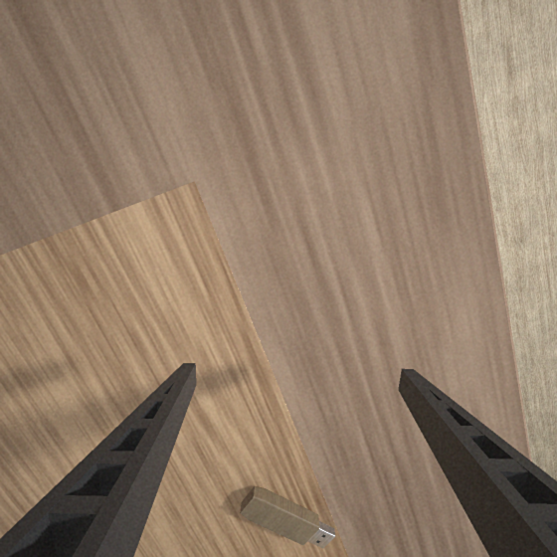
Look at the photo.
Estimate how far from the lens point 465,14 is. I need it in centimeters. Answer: 85.5 cm.
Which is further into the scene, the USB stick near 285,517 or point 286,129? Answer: The USB stick near 285,517.
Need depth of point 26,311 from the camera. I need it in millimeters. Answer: 143 mm.
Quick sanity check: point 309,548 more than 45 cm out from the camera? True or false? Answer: False.
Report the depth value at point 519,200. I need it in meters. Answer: 0.997 m.
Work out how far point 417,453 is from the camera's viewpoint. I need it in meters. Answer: 0.162 m.
